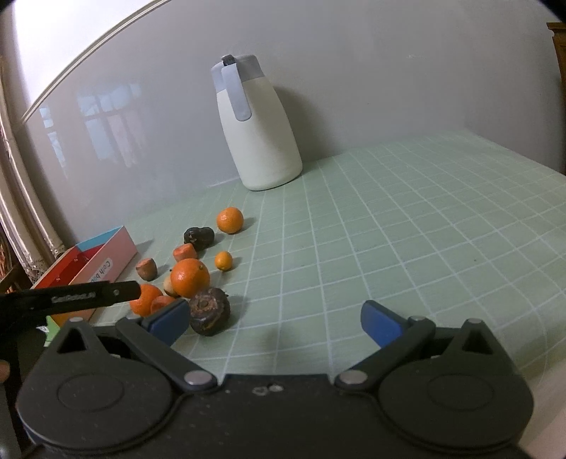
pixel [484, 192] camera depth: 245 mm.
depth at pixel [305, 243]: 289 mm.
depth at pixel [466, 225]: 213 mm.
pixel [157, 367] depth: 60 mm.
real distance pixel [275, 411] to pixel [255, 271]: 229 mm.
